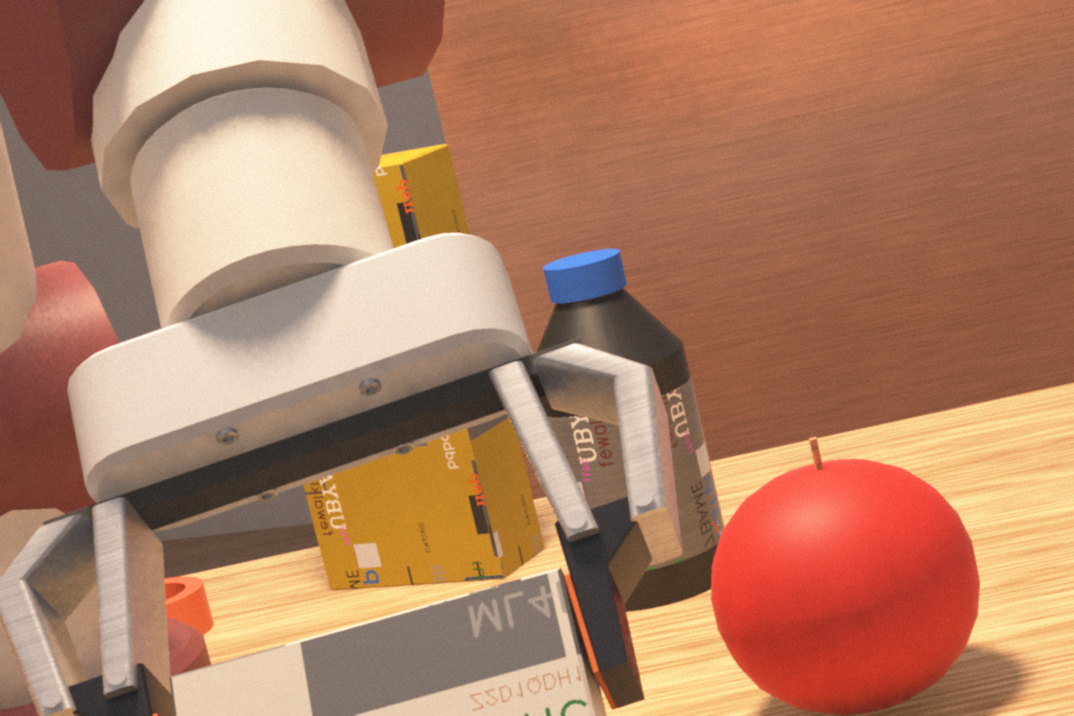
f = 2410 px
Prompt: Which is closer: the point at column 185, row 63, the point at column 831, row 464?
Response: The point at column 185, row 63 is the nearer one.

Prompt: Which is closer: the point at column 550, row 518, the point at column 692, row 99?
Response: The point at column 550, row 518 is the nearer one.

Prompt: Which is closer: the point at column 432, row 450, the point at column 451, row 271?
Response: The point at column 451, row 271 is the nearer one.

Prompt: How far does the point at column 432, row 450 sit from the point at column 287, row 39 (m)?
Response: Estimated: 0.437 m.

